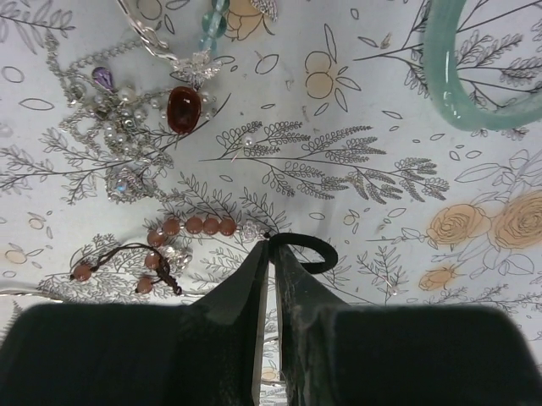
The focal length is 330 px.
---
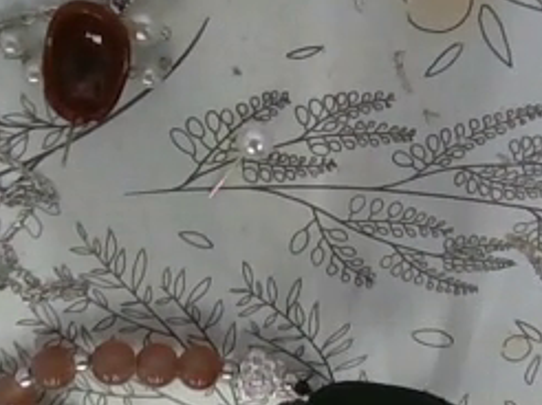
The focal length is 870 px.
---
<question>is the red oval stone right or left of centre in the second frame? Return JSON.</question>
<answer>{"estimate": "left"}</answer>
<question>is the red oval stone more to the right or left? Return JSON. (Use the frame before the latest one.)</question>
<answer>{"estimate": "left"}</answer>
